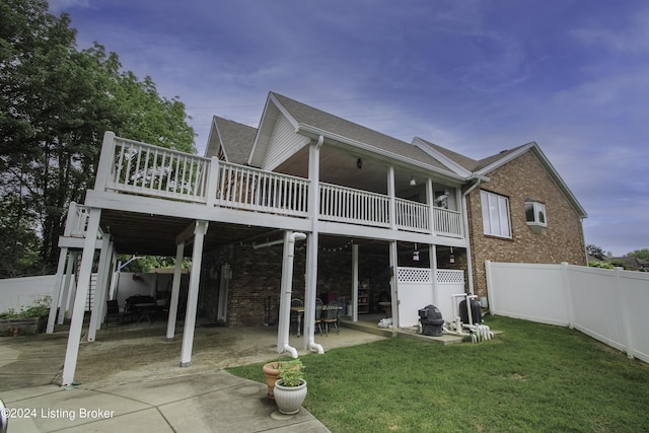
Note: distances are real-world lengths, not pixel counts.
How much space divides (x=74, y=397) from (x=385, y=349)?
19.0 ft

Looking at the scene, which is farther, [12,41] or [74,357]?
[12,41]

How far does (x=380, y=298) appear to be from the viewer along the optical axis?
544 inches

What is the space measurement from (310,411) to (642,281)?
6.59m

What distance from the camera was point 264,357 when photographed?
21.5 ft

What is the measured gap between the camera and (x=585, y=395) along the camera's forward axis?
4.43 m

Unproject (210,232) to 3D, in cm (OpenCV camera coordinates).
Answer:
(-316, 45, 832)

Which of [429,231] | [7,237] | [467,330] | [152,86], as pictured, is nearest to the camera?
[467,330]

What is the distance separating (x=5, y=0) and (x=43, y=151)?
21.9ft

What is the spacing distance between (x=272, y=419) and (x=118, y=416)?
6.32 ft

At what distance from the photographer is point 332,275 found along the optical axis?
12.4 metres

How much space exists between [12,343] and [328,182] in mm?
10742

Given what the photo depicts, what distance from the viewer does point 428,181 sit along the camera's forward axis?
10.8 m

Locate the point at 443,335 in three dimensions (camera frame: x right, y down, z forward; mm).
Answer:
(3269, 3255, 8234)

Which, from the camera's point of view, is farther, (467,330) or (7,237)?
(7,237)

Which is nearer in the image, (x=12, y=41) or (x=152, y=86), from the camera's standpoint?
(x=12, y=41)

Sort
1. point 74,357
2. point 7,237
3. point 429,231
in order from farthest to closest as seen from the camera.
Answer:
point 7,237 > point 429,231 > point 74,357

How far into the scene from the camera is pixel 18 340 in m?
8.73

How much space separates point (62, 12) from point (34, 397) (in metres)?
19.4

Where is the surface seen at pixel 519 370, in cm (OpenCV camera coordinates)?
(362, 286, 557)

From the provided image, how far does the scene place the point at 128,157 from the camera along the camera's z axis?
17.9ft

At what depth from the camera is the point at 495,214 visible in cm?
1268

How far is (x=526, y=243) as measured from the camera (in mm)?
13477
